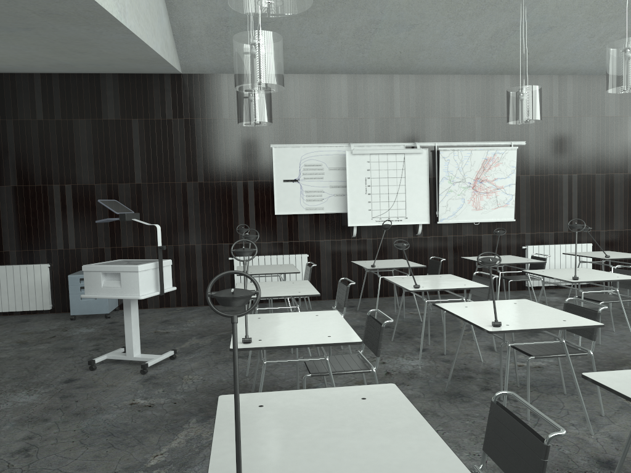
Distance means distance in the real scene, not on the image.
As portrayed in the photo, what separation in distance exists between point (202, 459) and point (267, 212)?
16.4 feet

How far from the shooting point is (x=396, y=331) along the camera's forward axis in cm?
590

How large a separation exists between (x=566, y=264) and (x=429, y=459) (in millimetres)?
7624

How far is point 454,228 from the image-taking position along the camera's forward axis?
26.7 feet

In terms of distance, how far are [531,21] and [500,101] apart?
143 cm

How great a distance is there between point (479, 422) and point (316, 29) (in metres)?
5.15

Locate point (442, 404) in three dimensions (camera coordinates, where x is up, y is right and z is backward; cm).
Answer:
(-115, 87, -375)

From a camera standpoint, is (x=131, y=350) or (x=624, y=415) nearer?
(x=624, y=415)

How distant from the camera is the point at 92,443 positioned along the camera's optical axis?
3.28 m

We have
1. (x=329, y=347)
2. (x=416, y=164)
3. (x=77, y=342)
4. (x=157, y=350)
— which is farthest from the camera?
(x=416, y=164)

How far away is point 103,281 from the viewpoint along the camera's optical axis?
4640 millimetres

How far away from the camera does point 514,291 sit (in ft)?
27.2

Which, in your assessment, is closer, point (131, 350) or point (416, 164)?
point (131, 350)

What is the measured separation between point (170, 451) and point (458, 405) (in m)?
1.90

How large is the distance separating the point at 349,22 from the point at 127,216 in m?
3.76

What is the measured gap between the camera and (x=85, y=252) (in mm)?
7485

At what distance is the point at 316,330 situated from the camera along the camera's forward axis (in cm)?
318

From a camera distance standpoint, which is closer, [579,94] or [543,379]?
[543,379]

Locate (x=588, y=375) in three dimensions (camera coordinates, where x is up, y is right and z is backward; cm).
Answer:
(-57, 112, -224)

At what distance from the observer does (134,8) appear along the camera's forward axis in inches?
167

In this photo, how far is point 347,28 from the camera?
6.81 m

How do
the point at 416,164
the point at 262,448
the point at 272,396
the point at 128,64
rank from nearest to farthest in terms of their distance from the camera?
the point at 262,448, the point at 272,396, the point at 128,64, the point at 416,164

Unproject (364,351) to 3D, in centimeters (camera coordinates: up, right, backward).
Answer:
(-108, 46, -514)
